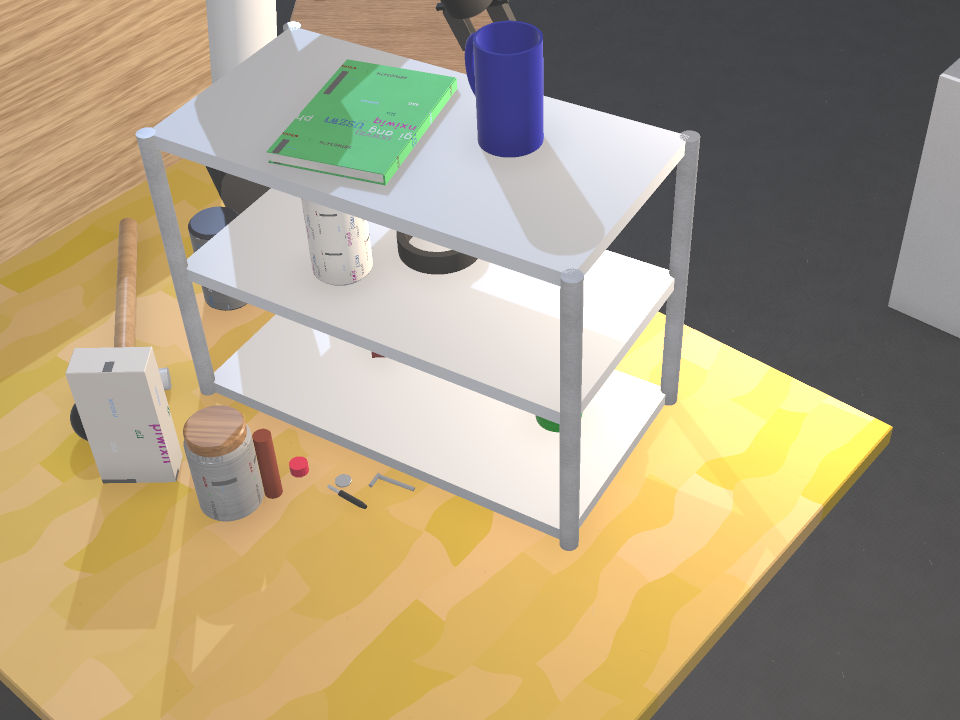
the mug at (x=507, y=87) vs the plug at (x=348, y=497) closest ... the mug
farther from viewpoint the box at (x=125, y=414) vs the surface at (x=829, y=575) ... the surface at (x=829, y=575)
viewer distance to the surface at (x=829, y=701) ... 1.99 m
